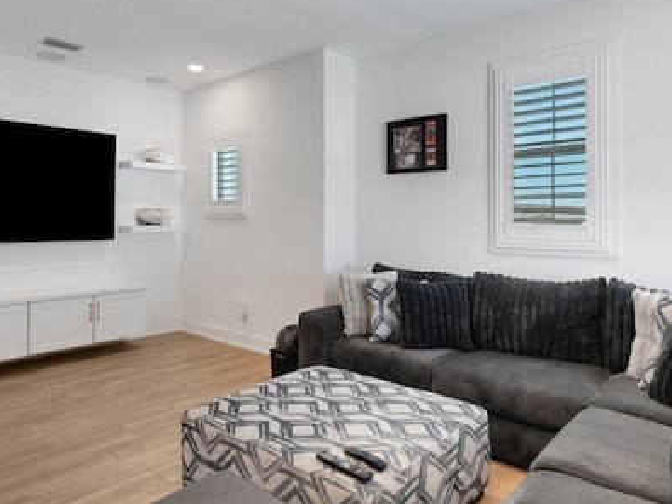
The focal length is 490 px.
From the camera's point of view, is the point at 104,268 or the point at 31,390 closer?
the point at 31,390

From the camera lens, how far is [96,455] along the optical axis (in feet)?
8.37

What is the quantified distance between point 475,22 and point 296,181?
1.81 metres

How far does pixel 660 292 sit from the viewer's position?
2787mm

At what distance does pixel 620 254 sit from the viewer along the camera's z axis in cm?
317

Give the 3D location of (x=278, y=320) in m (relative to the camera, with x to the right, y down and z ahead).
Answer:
(-0.54, 0.60, 4.42)

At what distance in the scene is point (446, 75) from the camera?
148 inches

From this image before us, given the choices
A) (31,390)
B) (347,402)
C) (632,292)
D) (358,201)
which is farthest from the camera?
(358,201)

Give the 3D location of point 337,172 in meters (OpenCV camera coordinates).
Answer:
(0.00, -0.68, 4.14)

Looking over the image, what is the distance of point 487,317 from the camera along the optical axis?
320 cm

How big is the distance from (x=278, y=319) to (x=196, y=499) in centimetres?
303

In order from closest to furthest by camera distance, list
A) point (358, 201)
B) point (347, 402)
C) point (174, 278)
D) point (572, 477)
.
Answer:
point (572, 477), point (347, 402), point (358, 201), point (174, 278)

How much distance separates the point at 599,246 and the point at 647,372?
0.96 meters

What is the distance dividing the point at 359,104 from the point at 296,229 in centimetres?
121

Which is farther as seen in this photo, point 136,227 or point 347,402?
point 136,227

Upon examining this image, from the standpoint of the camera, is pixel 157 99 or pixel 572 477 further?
pixel 157 99

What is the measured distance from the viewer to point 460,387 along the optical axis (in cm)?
274

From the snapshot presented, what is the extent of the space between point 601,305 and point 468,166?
128 centimetres

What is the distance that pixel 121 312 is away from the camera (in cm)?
440

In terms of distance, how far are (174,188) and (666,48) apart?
4.32 m

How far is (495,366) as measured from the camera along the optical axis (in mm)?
2800

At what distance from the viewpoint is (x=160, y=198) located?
5.11 meters

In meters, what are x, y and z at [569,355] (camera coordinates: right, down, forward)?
(1.27, 0.56, 2.96)
